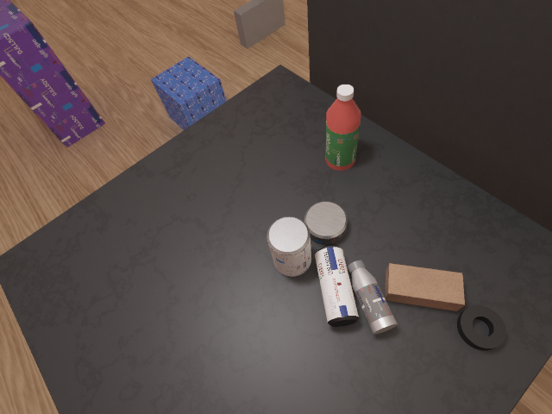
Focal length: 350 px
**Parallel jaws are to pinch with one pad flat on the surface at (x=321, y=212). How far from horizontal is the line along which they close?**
Roughly 90°

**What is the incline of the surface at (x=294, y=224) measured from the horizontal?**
Roughly 0°

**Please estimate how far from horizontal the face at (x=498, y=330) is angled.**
Roughly 0°

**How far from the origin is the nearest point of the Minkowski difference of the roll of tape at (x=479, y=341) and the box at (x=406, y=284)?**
Roughly 0.006 metres

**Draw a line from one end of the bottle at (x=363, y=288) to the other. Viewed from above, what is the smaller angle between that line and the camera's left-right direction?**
Roughly 73°

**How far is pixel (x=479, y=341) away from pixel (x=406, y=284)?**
Roughly 0.137 metres

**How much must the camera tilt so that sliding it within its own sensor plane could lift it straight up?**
Roughly 58°

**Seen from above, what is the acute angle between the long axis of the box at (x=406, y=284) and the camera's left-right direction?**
Roughly 11°

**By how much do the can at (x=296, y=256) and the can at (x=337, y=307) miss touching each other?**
Roughly 0.007 metres

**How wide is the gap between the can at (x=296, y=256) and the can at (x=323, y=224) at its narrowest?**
Roughly 0.018 metres

